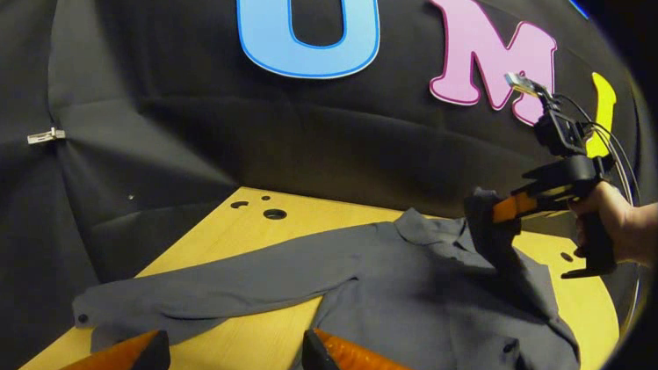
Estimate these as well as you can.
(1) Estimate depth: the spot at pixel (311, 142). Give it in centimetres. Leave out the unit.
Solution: 63.3
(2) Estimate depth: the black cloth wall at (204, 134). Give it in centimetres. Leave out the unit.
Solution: 63.4
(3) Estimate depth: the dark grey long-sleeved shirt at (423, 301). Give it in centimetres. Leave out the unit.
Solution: 38.5
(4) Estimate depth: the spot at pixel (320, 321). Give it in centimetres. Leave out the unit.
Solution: 32.2
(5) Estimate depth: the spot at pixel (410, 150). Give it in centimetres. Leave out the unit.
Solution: 61.3
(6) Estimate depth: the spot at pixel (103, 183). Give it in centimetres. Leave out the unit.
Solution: 52.9
